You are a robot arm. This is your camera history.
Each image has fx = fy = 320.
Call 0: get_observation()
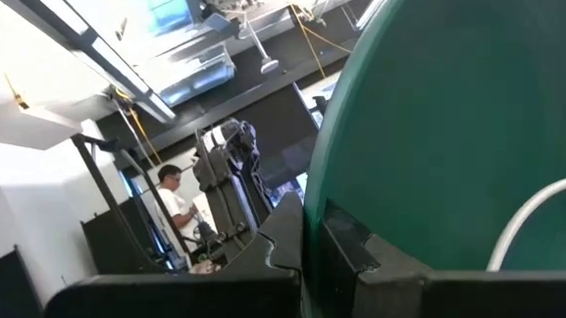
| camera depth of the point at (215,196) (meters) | 0.4 |
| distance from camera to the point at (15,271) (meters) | 3.0 |
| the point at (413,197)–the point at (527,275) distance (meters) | 0.1 |
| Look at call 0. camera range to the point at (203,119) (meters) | 4.0 |
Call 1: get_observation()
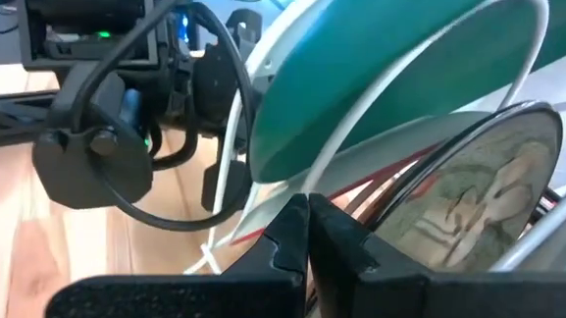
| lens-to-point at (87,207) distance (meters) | 0.2 |
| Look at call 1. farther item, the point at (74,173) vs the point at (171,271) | point at (171,271) |
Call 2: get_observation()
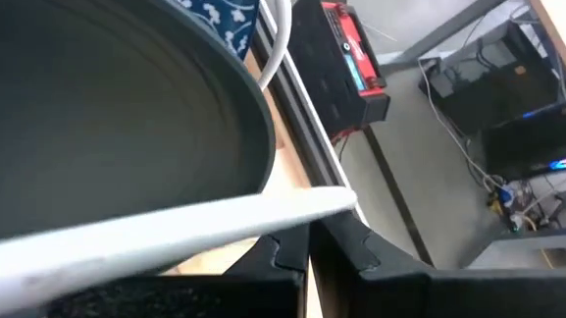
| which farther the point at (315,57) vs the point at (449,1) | point at (449,1) |
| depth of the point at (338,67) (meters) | 1.1 |
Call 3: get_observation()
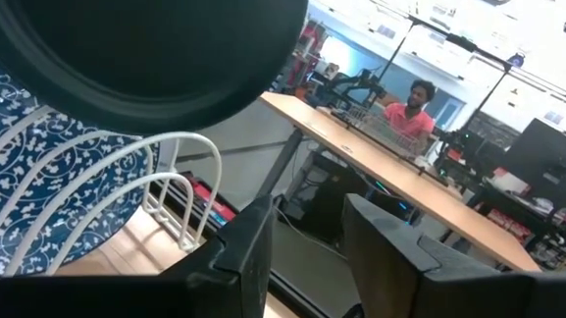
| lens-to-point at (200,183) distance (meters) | 1.5 |
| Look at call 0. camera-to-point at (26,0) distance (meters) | 1.4 |
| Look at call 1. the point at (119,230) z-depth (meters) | 0.3 |
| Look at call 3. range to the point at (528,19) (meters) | 3.6 |
